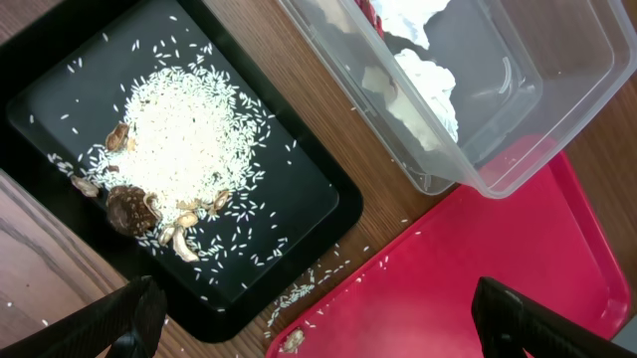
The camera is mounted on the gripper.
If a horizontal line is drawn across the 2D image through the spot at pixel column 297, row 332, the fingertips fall above it.
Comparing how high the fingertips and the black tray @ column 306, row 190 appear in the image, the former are lower.
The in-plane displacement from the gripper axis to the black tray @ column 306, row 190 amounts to 0.012 m left and 0.076 m down.
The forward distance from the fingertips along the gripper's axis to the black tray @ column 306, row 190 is 0.207 m.
